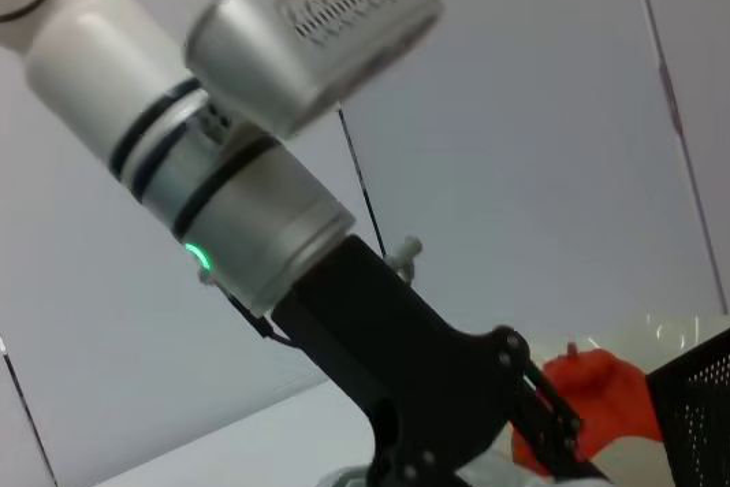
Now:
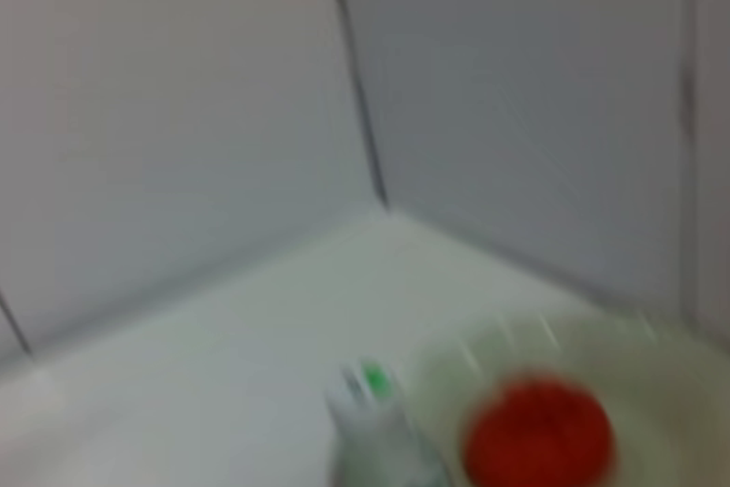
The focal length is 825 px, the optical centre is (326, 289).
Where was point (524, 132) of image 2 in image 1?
[521, 175]
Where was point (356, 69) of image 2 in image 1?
[362, 184]
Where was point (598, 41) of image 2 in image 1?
[572, 58]
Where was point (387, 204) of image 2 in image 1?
hidden
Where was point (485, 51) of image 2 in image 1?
[475, 113]
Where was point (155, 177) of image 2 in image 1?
[176, 278]
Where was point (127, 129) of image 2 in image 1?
[151, 231]
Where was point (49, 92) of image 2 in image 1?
[81, 195]
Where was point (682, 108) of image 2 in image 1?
[658, 86]
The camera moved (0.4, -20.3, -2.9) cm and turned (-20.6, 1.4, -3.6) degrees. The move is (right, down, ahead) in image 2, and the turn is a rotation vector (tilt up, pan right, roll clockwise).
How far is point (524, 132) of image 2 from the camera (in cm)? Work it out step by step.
Same point in image 1: (521, 175)
Lens distortion: small
With the camera's turn undone = (521, 175) rotated by (20.6, -1.4, 3.6) degrees = (540, -142)
Shift in y = -142 - 132 = -274 px
Pixels from centre = -142 - 289 = -431 px
Depth = (focal length · move down - pixels from centre · move ahead) / shift = (825 · (-20.3) - (-431) · (-2.9)) / (-274) = (-16747.5 - 1249.9) / (-274) = -17997.4 / (-274) = 65.7 cm
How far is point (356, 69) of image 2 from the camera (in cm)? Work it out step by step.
Same point in image 1: (362, 184)
Lens distortion: small
With the camera's turn undone = (362, 184) rotated by (20.6, -1.4, 3.6) degrees = (362, -144)
Shift in y = -144 - 69 = -213 px
Pixels from centre = -144 - 289 = -433 px
Depth = (focal length · move down - pixels from centre · move ahead) / shift = (825 · (-20.3) - (-433) · (-2.9)) / (-213) = (-16747.5 - 1255.7) / (-213) = -18003.2 / (-213) = 84.5 cm
